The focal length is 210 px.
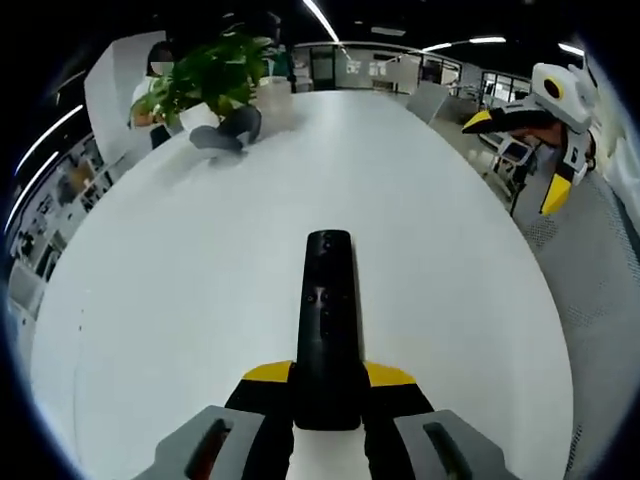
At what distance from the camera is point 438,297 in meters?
0.15

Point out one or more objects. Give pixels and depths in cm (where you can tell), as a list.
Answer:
- black remote control [327,331]: 11.4 cm
- potted green plant [204,79]
- white oval table [200,281]: 17.1 cm

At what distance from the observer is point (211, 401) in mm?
106

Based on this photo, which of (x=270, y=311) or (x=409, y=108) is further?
(x=409, y=108)

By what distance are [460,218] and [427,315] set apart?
140 millimetres

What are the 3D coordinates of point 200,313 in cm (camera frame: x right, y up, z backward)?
(-11.1, -4.8, -15.1)

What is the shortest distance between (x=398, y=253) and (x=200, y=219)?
0.773ft

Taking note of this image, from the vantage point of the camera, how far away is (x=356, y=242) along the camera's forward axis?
195mm

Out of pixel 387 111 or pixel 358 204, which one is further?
pixel 387 111

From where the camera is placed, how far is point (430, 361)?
123mm

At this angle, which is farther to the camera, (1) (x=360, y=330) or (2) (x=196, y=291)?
(2) (x=196, y=291)

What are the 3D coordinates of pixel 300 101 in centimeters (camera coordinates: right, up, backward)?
(-13.5, 68.5, -73.9)

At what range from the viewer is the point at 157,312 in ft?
0.48

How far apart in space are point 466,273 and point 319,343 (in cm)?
14.7

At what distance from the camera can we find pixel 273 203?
0.782 feet

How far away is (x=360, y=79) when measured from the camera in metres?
4.35

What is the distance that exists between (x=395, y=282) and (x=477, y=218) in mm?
156

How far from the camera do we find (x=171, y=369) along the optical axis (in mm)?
116
